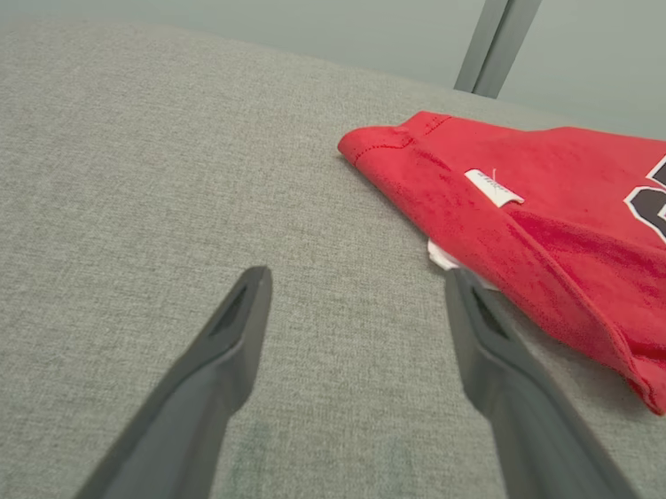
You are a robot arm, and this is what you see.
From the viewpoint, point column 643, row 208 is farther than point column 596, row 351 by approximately 4.7cm.
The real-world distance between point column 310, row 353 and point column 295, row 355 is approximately 0.6cm.
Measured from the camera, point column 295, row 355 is 16.1cm away.
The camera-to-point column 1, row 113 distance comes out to 23.7cm.
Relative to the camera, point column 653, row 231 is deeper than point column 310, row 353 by 3.9cm.
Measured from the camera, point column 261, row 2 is 62.8cm away.
